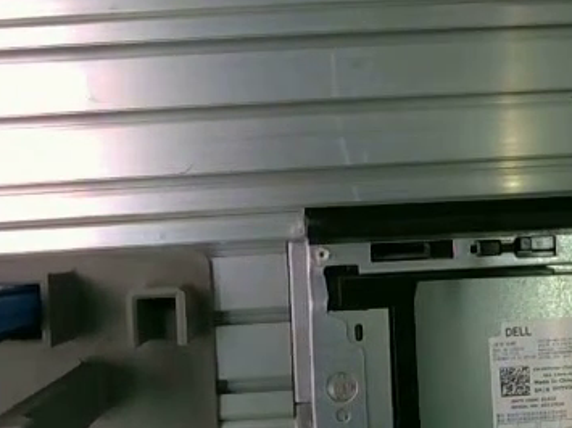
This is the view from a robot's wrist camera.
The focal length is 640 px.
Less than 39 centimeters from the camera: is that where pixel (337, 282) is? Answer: yep
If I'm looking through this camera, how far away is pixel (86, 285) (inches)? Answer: 14.2 inches
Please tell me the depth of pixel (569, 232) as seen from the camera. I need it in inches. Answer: 8.1 inches
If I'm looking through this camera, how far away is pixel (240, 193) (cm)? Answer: 37.1 centimeters
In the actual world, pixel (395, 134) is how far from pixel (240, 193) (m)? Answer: 0.097 meters
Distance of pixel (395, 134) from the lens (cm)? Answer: 37.5 centimeters
